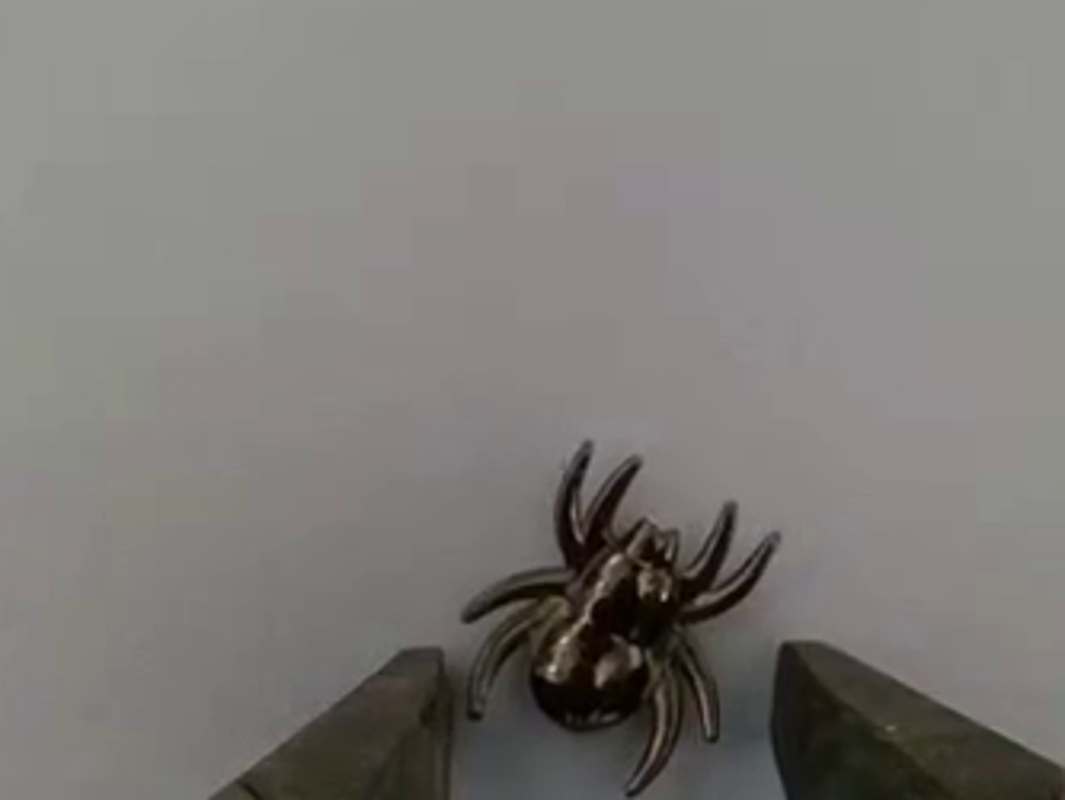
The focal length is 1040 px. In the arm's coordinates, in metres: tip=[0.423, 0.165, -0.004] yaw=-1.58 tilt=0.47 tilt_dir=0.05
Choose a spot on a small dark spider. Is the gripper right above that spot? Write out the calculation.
Small dark spider: pixel (609, 628)
Where the gripper would land: (613, 709)
Offset right in the image ≈ -0.001 m
Offset up in the image ≈ 0.008 m
Image right, in the arm's axes = (cos(yaw), sin(yaw)) = (cos(-1.58), sin(-1.58)) = (-0.009, -1.000)
Image up, in the arm's axes = (-sin(yaw), cos(yaw)) = (1.000, -0.009)
Move = offset right * image right + offset up * image up = -0.001 * (-0.009, -1.000) + 0.008 * (1.000, -0.009) = (0.008, 0.001) m
New position = tip + move = (0.423, 0.165) + (0.008, 0.001) = (0.431, 0.166) m
Length of the move = sqrt(0.008^2 + 0.001^2) = 0.008 m
Lined up (within 0.02 m)? 0.008 < 0.02, so yes
